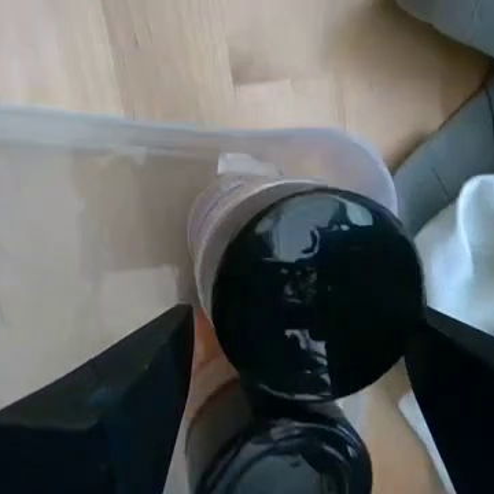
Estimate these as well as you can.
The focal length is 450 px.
Work out how far the gripper fingertips are from the black lid at <319, 297>. Roughly is fine. Spell it out. -> one inch
